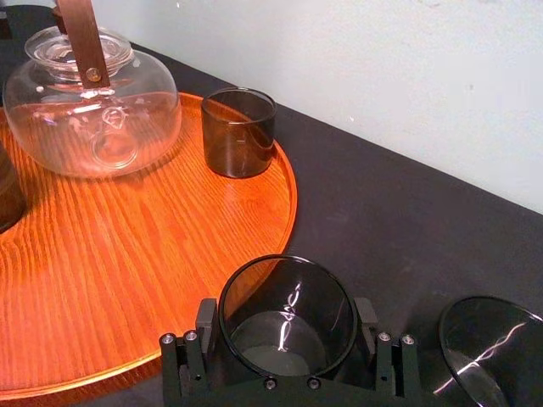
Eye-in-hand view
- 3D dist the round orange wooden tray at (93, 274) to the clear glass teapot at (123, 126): 11.7 centimetres
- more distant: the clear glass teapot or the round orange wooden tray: The clear glass teapot
